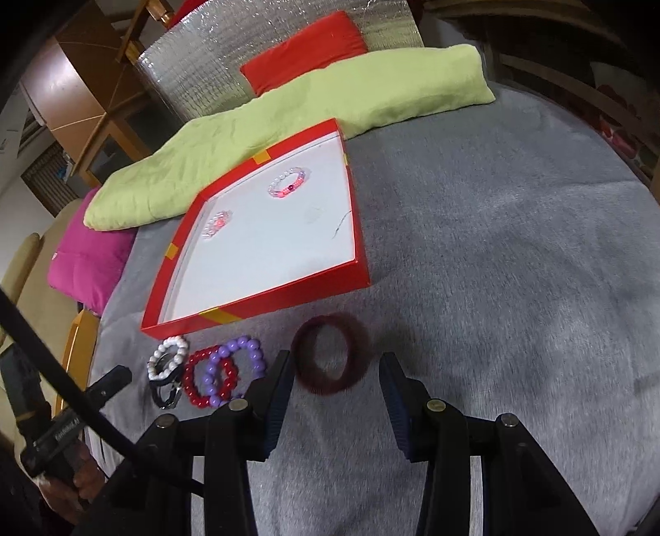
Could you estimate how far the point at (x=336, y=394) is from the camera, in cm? 14.2 centimetres
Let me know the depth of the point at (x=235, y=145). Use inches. 13.6 inches
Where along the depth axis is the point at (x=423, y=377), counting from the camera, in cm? 12.8 centimetres
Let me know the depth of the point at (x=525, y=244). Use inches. 5.6 inches
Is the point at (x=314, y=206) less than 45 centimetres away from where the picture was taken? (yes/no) Yes
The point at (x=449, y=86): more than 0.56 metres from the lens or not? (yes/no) No
